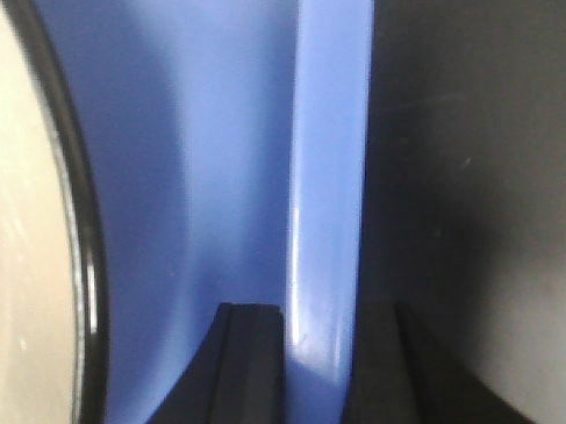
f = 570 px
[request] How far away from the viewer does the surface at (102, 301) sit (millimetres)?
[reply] 95 millimeters
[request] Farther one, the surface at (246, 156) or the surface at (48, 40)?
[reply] The surface at (246, 156)
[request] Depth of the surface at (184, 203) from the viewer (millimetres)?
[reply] 154 millimeters
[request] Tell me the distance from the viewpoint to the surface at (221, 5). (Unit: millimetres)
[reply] 146 millimeters
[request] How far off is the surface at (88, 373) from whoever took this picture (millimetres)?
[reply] 98 millimeters
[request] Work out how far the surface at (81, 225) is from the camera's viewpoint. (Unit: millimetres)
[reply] 93 millimeters
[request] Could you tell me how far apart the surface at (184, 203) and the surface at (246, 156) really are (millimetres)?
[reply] 21 millimeters
